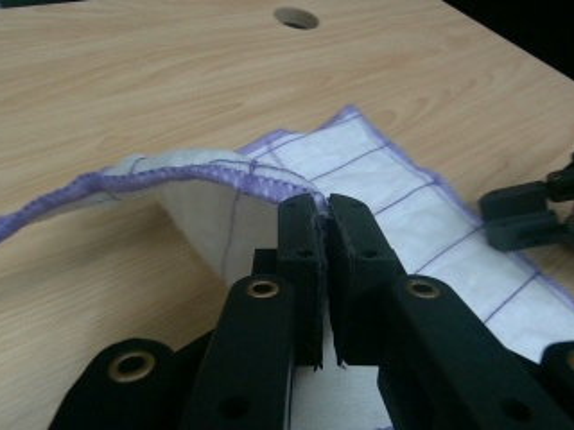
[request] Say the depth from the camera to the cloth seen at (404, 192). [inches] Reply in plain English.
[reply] Looking through the camera, the cloth seen at (404, 192) is about 10.9 in away.
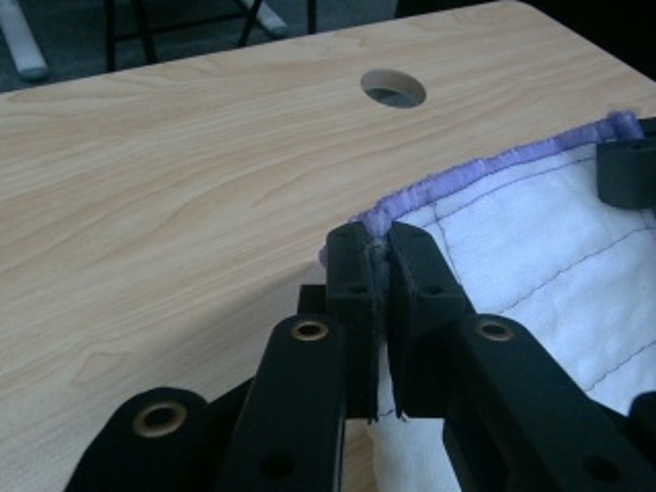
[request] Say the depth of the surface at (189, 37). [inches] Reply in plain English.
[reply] Looking through the camera, the surface at (189, 37) is about 54.1 in away.
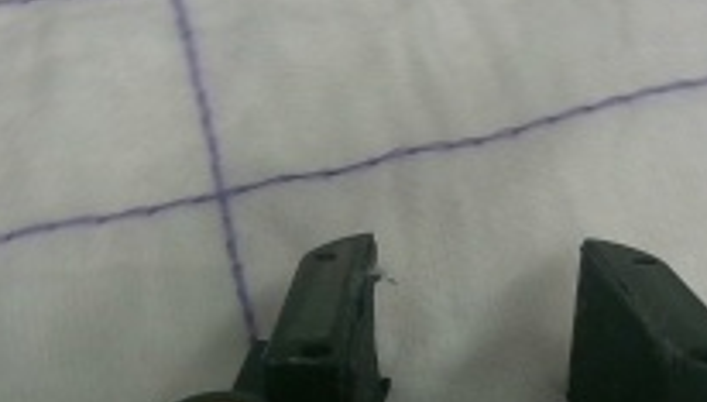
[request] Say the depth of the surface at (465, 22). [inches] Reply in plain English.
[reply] Looking through the camera, the surface at (465, 22) is about 6.6 in away.
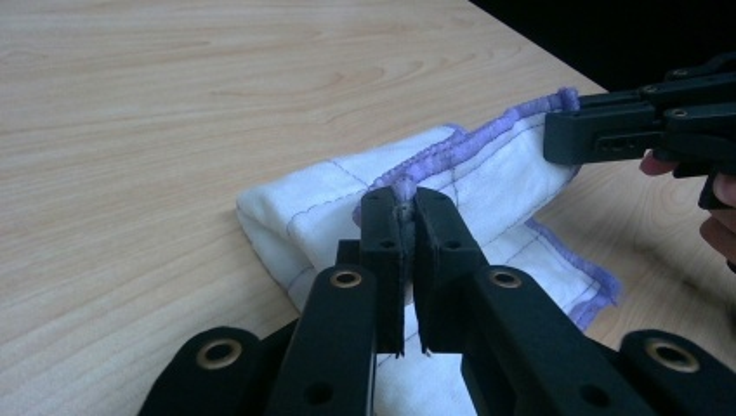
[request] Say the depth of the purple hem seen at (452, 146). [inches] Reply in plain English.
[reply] Looking through the camera, the purple hem seen at (452, 146) is about 4.7 in away.
